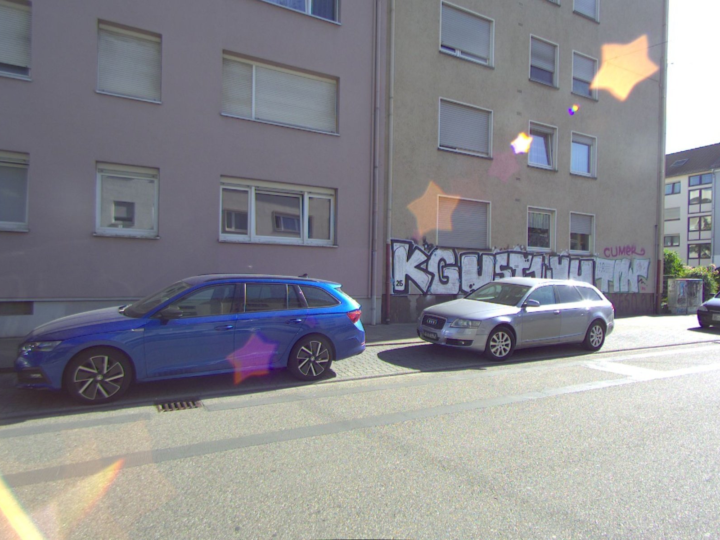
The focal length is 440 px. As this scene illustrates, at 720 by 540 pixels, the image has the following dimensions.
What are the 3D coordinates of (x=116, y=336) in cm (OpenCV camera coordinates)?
(-288, 76, 527)

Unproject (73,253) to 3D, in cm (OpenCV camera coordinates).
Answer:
(-565, -31, 882)

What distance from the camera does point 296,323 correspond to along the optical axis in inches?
249

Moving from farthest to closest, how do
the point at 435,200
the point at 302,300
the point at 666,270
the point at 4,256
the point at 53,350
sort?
the point at 666,270 > the point at 435,200 > the point at 4,256 > the point at 302,300 > the point at 53,350

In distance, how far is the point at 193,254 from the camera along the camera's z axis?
9845 mm

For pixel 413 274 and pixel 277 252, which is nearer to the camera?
pixel 277 252

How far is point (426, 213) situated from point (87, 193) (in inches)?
328

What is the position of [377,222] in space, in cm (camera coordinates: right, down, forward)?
(48, -124, 1198)

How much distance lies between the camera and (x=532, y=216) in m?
15.1

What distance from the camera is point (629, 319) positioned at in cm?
1455

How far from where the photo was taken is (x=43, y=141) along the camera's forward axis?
8.58m

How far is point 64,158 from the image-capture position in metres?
8.74

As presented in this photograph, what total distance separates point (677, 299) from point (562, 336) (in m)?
13.2

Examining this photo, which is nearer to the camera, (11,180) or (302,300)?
(302,300)

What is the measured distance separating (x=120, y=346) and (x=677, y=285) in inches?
820

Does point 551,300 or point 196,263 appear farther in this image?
point 196,263

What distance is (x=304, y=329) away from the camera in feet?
20.8

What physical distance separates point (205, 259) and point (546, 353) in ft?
24.5

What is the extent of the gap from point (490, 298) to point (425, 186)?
4.94 m

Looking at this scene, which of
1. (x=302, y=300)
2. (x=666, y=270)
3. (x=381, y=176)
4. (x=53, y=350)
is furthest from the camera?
(x=666, y=270)

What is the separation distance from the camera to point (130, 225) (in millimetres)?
9443

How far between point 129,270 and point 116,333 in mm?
4466

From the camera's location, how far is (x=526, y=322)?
27.9 ft
